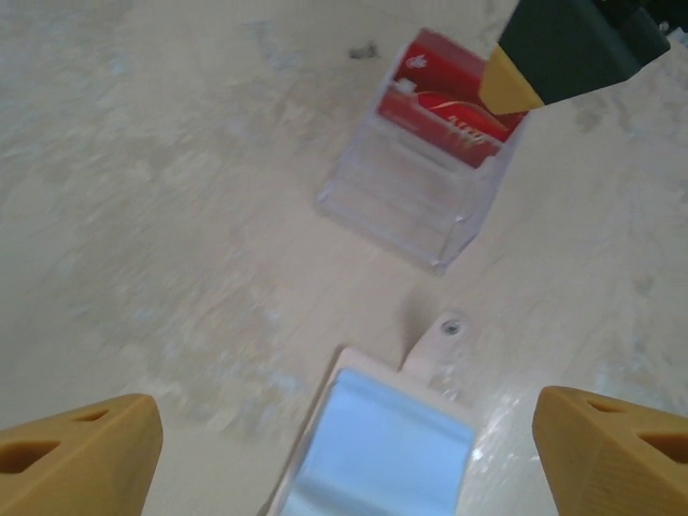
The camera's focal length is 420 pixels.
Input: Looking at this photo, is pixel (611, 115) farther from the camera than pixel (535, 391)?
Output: yep
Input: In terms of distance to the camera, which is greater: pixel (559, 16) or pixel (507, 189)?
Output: pixel (507, 189)
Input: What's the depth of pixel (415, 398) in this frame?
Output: approx. 27.0 centimeters
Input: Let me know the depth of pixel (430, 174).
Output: approx. 33.6 centimeters
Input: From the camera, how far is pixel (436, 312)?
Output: approx. 29.8 centimeters
